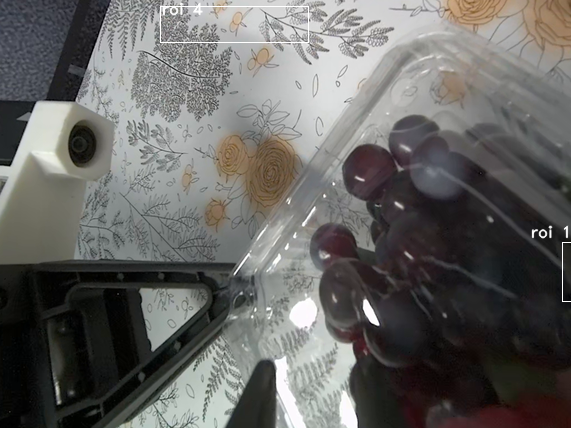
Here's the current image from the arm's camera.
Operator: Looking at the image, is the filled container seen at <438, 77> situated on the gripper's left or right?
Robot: right
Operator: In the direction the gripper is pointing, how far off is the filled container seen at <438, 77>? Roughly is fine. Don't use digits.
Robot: eleven centimetres
